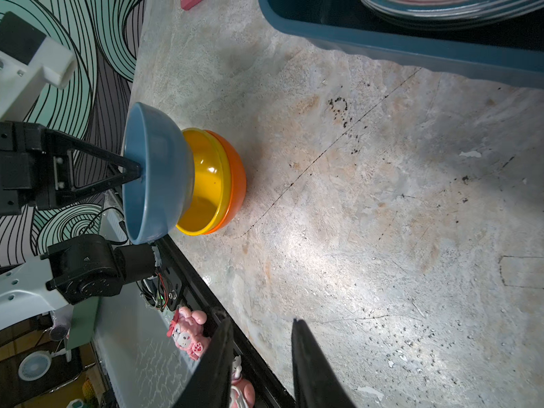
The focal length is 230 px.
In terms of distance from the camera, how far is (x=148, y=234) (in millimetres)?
193

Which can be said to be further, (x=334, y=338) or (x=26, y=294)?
(x=26, y=294)

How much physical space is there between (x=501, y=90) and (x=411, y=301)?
0.503 feet

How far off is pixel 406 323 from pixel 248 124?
250 millimetres

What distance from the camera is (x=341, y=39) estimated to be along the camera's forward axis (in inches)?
5.67

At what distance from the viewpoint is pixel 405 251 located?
194 mm

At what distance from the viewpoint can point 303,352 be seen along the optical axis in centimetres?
7.0

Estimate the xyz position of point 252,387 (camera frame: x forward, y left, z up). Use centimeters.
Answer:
(27.5, 2.5, -20.5)

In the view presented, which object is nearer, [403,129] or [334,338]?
[403,129]

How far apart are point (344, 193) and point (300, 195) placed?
4.7 cm

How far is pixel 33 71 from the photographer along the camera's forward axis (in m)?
0.176

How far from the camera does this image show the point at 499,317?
163mm

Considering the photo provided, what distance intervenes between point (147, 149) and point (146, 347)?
1.562 feet

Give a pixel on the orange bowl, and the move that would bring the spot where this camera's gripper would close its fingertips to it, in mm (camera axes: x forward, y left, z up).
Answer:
(235, 184), offset (146, 33, 69)

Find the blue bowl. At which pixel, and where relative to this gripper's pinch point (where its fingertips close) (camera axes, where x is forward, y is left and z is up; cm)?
[155, 169], offset (8.0, 8.6, 7.5)

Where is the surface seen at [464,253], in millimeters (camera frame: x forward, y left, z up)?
(172, -137, -33)

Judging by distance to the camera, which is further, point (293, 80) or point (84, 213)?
point (84, 213)

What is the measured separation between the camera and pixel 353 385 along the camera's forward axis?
0.733 feet

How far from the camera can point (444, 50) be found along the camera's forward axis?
115 mm
